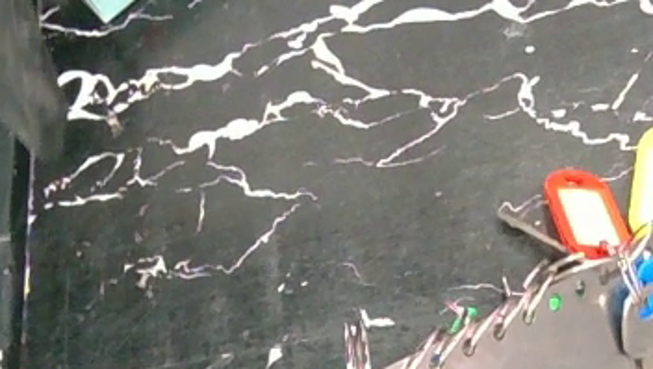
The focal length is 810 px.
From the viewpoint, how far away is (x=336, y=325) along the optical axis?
0.278 meters

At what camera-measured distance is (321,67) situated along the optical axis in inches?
13.21

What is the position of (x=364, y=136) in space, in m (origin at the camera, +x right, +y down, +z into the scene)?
(0.015, -0.018, 0.314)

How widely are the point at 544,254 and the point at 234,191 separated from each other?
0.396 feet

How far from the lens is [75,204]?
1.094ft

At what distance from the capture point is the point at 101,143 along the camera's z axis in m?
0.346

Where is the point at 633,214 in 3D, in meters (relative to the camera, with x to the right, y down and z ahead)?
(0.104, 0.010, 0.265)

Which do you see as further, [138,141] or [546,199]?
[138,141]

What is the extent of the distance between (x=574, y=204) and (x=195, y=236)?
0.462 ft

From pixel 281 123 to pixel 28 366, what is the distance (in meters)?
0.132

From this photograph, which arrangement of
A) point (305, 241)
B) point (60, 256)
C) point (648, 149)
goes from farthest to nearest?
1. point (60, 256)
2. point (305, 241)
3. point (648, 149)

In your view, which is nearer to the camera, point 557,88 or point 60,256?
point 557,88

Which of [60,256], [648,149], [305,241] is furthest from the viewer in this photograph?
[60,256]

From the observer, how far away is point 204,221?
314mm

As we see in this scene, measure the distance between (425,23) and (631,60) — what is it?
83 mm

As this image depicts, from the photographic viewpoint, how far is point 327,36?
343mm

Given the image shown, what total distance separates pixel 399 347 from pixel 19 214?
0.564ft

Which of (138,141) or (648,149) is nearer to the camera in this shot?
(648,149)

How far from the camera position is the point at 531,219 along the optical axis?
278 millimetres

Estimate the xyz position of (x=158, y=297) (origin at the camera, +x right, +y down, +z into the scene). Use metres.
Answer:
(-0.061, 0.042, 0.303)

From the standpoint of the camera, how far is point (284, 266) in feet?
0.967

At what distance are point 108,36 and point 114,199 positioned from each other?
0.277 feet

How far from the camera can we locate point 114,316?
0.997 feet
